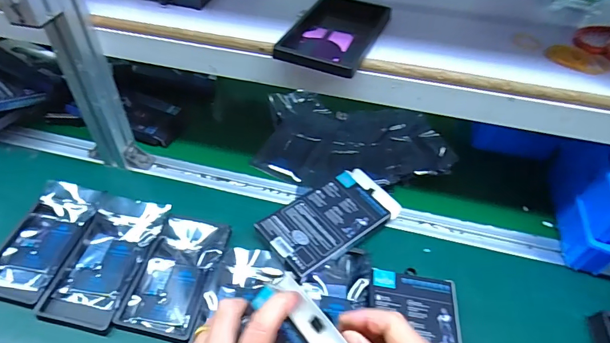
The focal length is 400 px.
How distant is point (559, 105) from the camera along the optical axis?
0.438 m

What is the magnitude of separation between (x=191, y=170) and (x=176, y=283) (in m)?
0.206

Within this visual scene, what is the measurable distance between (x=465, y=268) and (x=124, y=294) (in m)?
0.427

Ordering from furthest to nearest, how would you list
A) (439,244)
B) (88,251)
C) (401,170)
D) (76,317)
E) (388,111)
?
(388,111) > (401,170) > (439,244) > (88,251) > (76,317)

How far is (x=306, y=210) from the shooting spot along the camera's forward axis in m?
0.539

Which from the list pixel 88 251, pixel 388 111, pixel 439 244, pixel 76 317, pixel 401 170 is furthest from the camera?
pixel 388 111

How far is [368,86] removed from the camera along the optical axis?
47.7 cm

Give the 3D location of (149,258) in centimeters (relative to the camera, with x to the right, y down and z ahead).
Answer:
(-19.9, 11.1, 49.5)

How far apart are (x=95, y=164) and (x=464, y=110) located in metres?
0.541

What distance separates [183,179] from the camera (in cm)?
61.7

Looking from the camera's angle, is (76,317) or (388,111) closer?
(76,317)

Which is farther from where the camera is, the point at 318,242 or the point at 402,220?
the point at 402,220

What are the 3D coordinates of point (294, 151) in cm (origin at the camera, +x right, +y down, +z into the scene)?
(-1.9, -3.2, 65.6)

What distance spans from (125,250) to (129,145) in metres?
0.178

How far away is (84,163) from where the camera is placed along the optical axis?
614 mm

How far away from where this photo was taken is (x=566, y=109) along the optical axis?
0.442 metres

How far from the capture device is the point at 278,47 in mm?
433

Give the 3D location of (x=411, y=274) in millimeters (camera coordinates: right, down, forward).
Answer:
(129, 126, 490)

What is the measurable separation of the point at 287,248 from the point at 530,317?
1.008ft

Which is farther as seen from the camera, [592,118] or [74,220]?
[74,220]

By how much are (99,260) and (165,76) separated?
383mm

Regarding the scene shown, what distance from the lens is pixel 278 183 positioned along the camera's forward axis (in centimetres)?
62.0

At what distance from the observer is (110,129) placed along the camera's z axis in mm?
557
